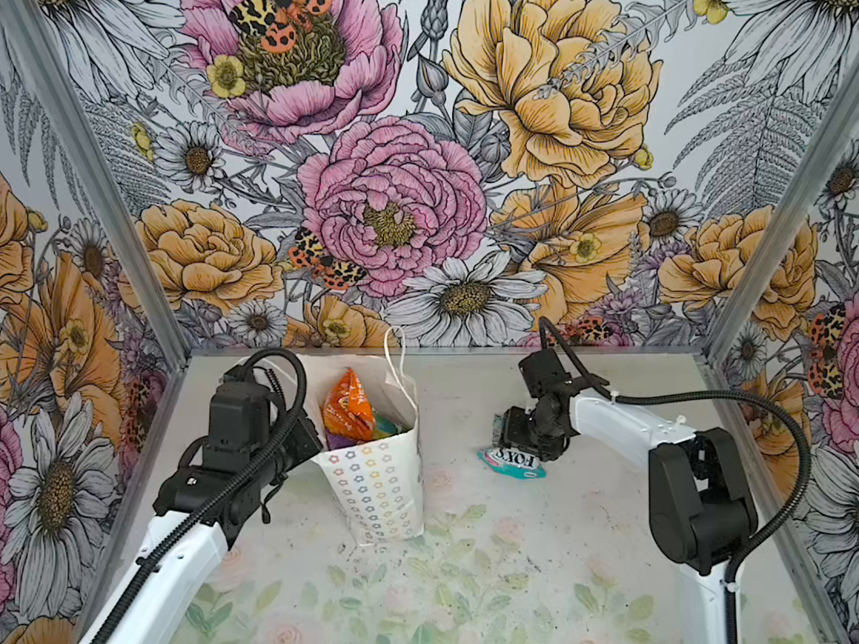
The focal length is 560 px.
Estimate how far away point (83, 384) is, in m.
0.93
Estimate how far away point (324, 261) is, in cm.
109.9
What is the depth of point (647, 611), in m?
0.88
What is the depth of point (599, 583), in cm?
90.8
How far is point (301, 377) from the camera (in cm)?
61.5
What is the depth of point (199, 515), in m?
0.50
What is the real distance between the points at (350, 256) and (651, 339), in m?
0.69
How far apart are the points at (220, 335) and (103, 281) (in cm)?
28.5
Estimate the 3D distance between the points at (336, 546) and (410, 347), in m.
0.50
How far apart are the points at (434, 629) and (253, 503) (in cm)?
41.7
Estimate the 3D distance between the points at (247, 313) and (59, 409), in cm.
43.2
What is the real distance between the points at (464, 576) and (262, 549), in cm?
33.9
